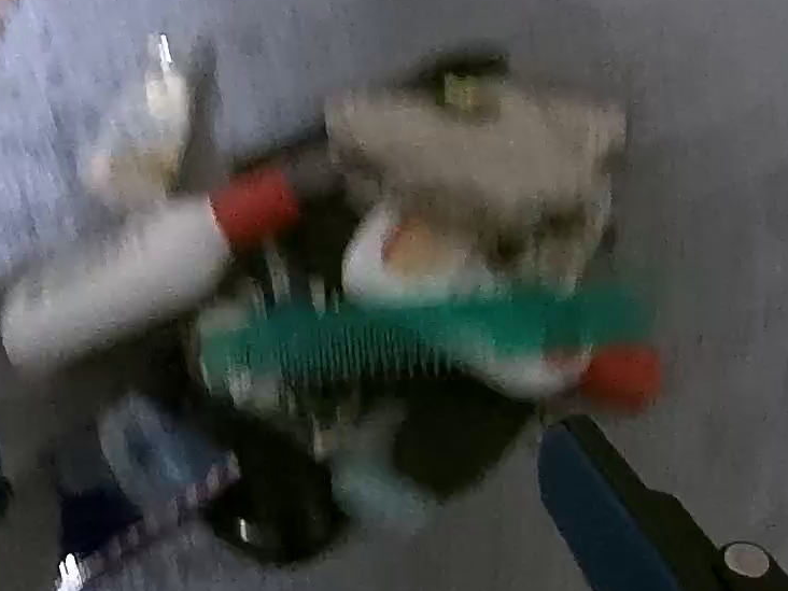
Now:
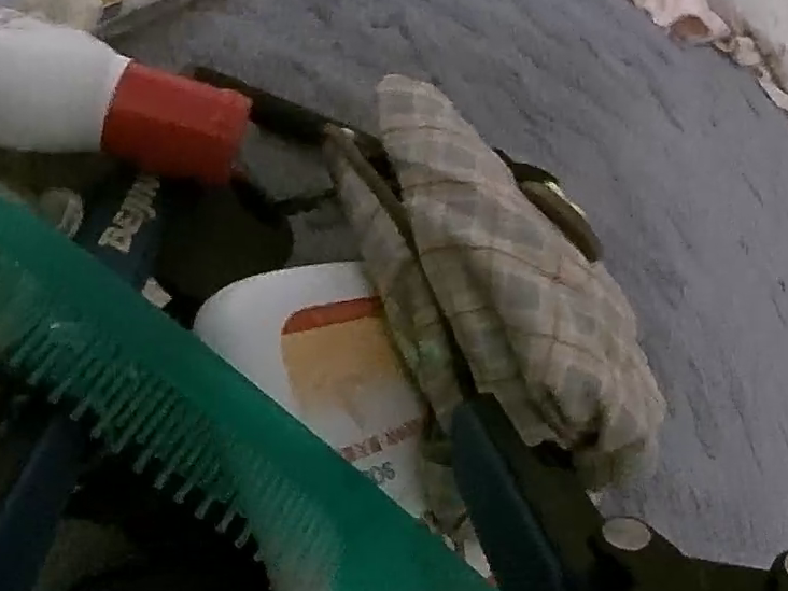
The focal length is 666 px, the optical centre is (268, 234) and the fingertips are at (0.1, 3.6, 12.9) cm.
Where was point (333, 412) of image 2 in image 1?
[433, 278]
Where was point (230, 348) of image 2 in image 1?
[369, 288]
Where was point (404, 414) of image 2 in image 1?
[466, 248]
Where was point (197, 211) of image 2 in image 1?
[299, 242]
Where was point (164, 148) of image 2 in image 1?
[264, 230]
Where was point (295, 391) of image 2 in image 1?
[411, 282]
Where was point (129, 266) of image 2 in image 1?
[296, 292]
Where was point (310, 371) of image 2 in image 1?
[411, 268]
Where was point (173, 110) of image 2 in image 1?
[253, 209]
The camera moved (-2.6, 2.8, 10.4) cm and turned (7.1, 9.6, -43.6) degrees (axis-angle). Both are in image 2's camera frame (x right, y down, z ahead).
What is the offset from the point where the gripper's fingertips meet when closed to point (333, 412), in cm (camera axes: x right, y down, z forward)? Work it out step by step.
In image 1: (433, 278)
Lens distortion: small
With the camera's turn undone = (433, 278) rotated by (-7.1, -9.6, 43.6) degrees = (225, 415)
Parallax in x = 225 - 333 = -108 px
Pixels from centre = 225 - 268 = -43 px
Depth = (focal length · move right - pixels from centre · move ahead) / parallax = (666 · (-2.6) - (-43) · 10.4) / (-108) = (-1731.6 - (-447.2)) / (-108) = -1284.4 / (-108) = 11.9 cm
Right of the camera = (x - centre x) · depth / focal length = (333 - 268) · 11.9 / 666 = 1.2 cm
Down from the camera = (y - centre y) · depth / focal length = (412 - 234) · 11.9 / 666 = 3.2 cm
From the fingertips = (right, down, depth) - fingertips = (1.2, 3.2, 11.9) - (0.1, 3.6, 12.9) = (1.1, -0.4, -1.0) cm
Between the fingers? yes
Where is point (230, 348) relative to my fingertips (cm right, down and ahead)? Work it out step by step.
In image 1: (369, 288)
Lens distortion: small
With the camera's turn undone = (369, 288) rotated by (-7.1, -9.6, 43.6) degrees = (172, 380)
Parallax in x = 172 - 230 = -58 px
Pixels from centre = 172 - 268 = -96 px
Depth = (focal length · move right - pixels from centre · move ahead) / parallax = (666 · (-2.6) - (-96) · 10.4) / (-58) = (-1731.6 - (-998.4)) / (-58) = -733.2 / (-58) = 12.6 cm
Right of the camera = (x - centre x) · depth / focal length = (230 - 268) · 12.6 / 666 = -0.7 cm
Down from the camera = (y - centre y) · depth / focal length = (348 - 234) · 12.6 / 666 = 2.2 cm
From the fingertips = (right, down, depth) - fingertips = (-0.7, 2.2, 12.6) - (0.1, 3.6, 12.9) = (-0.8, -1.4, -0.3) cm
Between the fingers? maybe
